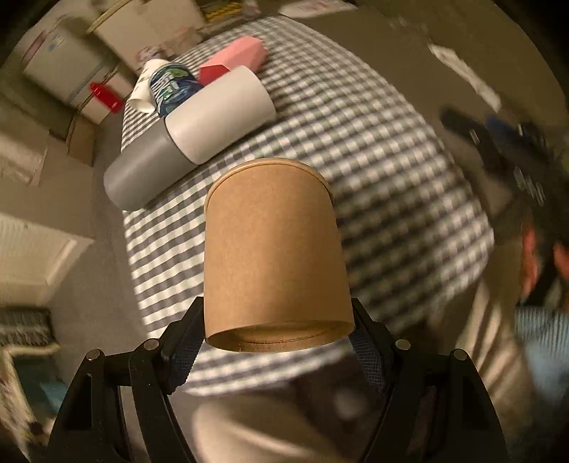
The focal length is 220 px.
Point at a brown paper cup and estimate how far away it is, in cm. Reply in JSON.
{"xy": [277, 291], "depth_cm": 7.7}
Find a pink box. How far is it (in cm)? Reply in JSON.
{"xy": [210, 71], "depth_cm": 19.3}
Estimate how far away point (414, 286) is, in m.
0.160
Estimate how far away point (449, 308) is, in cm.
15.0
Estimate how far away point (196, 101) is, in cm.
16.4
